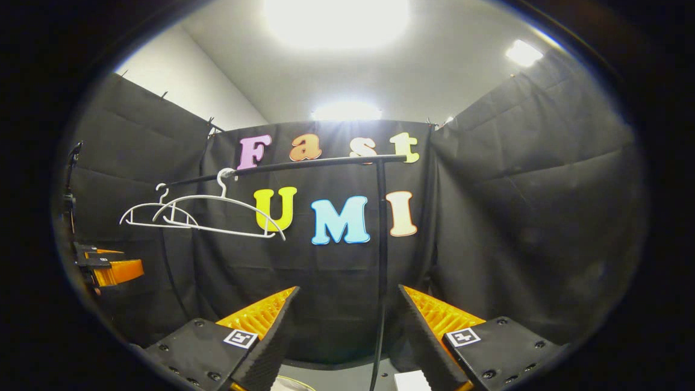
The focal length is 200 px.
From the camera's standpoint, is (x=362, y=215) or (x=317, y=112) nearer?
(x=362, y=215)

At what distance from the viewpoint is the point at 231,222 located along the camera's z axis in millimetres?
1063

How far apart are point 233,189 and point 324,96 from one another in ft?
6.603

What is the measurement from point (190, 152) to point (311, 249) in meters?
1.253

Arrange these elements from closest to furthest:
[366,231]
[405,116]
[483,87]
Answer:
1. [366,231]
2. [483,87]
3. [405,116]

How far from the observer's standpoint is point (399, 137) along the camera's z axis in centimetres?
126.1

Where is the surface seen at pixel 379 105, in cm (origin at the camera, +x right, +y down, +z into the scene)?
(47.2, -153.6, 256.0)

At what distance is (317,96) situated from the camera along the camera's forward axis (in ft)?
7.809

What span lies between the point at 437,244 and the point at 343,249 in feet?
1.708

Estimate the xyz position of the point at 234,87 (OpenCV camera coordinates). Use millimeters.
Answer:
(-1609, -1805, 1984)

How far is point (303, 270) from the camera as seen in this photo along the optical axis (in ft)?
3.240

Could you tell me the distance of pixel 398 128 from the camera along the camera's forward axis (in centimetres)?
130.6

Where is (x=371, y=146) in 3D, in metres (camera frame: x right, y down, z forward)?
(0.159, -0.374, 1.254)

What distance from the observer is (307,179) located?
1.190m

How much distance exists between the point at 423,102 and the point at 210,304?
3525mm

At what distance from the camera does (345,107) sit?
2.568 meters

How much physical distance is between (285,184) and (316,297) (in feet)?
2.634

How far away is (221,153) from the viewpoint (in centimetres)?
128.3

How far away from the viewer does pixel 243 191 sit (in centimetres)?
117.9

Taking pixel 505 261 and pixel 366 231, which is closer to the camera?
pixel 505 261

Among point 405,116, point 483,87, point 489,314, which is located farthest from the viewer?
point 405,116

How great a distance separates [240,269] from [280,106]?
8.674ft

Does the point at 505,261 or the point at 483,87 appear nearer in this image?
the point at 505,261
